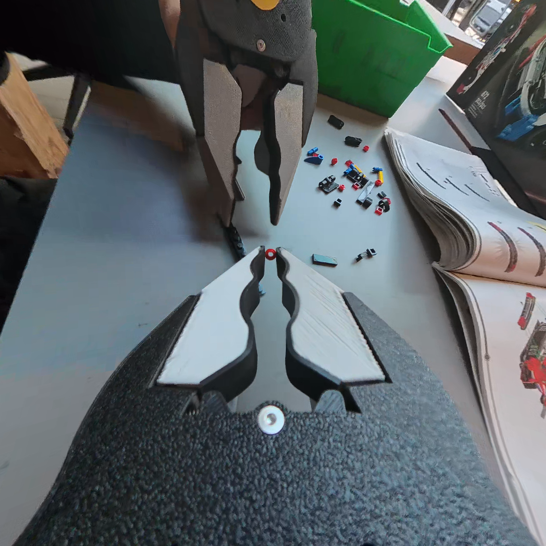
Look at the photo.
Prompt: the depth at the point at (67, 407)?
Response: About 12.2 centimeters

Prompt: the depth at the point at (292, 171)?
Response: About 18.5 centimeters

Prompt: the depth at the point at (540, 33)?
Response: About 38.5 centimeters

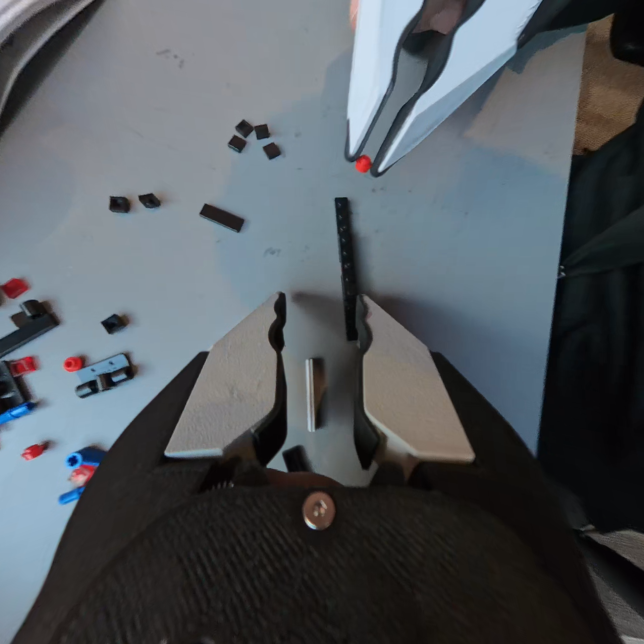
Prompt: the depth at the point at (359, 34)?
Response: About 10.1 centimeters

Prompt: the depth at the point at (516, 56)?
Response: About 19.9 centimeters

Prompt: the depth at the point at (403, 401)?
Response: About 7.6 centimeters

